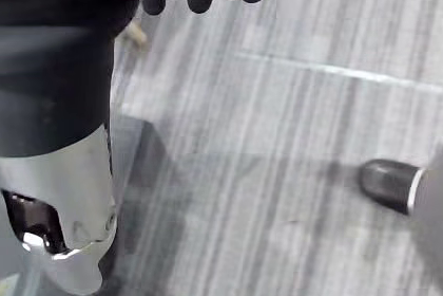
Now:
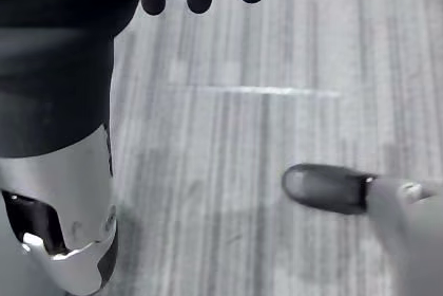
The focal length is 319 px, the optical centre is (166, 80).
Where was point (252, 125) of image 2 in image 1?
[332, 109]
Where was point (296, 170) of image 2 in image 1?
[376, 166]
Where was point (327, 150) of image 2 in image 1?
[416, 150]
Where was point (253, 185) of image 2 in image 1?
[321, 173]
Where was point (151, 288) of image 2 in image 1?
[196, 249]
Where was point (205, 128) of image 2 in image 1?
[276, 103]
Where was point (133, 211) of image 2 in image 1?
[185, 175]
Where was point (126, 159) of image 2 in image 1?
[185, 120]
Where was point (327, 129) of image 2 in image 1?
[421, 129]
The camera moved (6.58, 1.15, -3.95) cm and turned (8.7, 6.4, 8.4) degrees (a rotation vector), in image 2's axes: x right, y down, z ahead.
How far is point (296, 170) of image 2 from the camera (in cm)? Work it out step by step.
Match in image 1: (376, 166)
Lens distortion: small
Corrected for the turn = (376, 166) rotated by (-8.7, -6.4, -8.4) degrees = (349, 183)
Parallax in x = 349 - 296 = 53 px
Pixels from centre = 349 - 166 = 183 px
Depth = (focal length * move right - pixels from centre * move ahead) / parallax = (319 * 6.58 - 183 * (-3.95)) / 53 = (2099.02 - (-722.85)) / 53 = 2821.87 / 53 = 53.2 cm
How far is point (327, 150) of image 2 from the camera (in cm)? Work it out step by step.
Match in image 1: (416, 150)
Lens distortion: small
Corrected for the turn = (416, 150) rotated by (-8.7, -6.4, -8.4) degrees = (381, 161)
Parallax in x = 381 - 327 = 54 px
Pixels from centre = 381 - 166 = 215 px
Depth = (focal length * move right - pixels from centre * move ahead) / parallax = (319 * 6.58 - 215 * (-3.95)) / 54 = (2099.02 - (-849.25)) / 54 = 2948.27 / 54 = 54.6 cm
